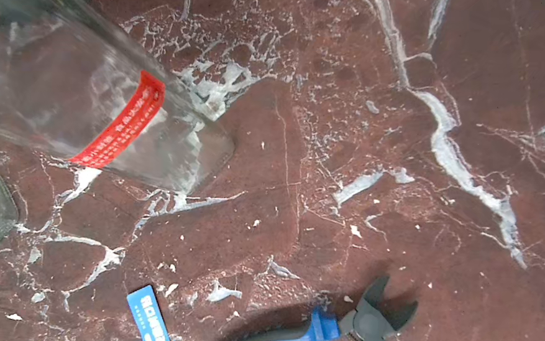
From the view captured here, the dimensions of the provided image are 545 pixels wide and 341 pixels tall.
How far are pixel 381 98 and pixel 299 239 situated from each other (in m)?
0.102

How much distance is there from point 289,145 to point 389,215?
78 millimetres

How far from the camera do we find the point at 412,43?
28.6cm

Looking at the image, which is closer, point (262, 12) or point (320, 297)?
point (320, 297)

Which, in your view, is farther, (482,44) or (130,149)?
(482,44)

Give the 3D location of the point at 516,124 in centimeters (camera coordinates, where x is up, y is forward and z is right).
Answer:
(2.4, 26.4, 14.3)

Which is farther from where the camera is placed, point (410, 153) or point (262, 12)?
point (262, 12)

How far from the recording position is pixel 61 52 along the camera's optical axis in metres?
0.141

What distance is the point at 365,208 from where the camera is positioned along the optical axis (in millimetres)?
274

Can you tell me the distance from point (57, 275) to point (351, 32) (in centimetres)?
27.9

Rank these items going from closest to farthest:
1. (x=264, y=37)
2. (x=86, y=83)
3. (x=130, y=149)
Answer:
(x=86, y=83) < (x=130, y=149) < (x=264, y=37)

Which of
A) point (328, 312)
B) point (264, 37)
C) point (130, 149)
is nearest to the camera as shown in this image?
point (130, 149)

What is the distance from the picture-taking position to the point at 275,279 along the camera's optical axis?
0.916ft

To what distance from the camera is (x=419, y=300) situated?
25.8 centimetres

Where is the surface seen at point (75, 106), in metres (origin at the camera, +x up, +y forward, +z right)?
(0.022, 0.155, -0.075)

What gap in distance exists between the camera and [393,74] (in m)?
0.285

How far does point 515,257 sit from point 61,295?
316 millimetres

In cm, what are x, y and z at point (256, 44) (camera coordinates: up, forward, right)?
(8.4, 31.2, -1.3)

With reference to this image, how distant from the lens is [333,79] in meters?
0.294

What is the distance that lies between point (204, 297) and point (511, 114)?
0.729 feet

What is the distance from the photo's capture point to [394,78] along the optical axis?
285 millimetres

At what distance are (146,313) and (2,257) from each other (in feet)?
0.476

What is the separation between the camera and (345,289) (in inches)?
10.56
